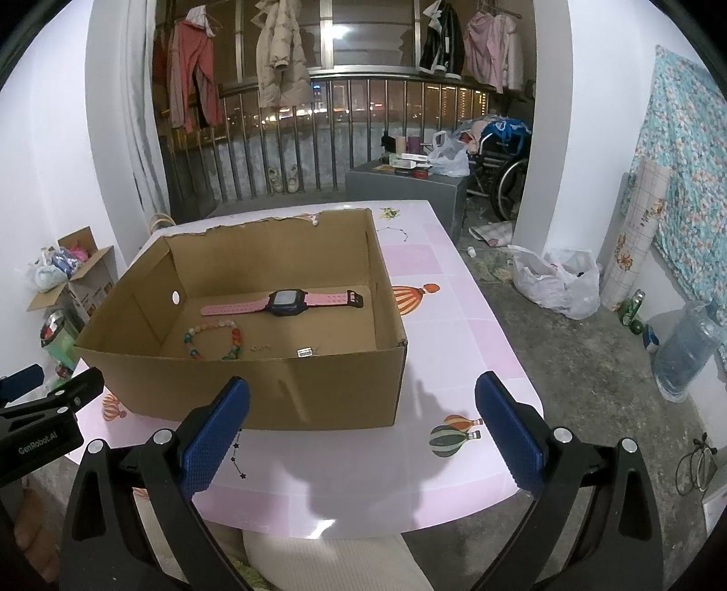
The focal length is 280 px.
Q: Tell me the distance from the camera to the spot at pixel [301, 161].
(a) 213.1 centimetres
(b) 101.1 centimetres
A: a
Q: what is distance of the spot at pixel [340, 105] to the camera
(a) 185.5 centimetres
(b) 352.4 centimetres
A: a
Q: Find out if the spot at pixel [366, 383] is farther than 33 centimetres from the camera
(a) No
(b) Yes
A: a
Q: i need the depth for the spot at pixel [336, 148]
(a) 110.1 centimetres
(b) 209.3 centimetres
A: b
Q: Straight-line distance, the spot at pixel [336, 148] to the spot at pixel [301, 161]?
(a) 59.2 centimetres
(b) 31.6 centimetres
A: b
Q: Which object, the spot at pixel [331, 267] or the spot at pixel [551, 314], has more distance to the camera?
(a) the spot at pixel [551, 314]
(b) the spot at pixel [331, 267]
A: a
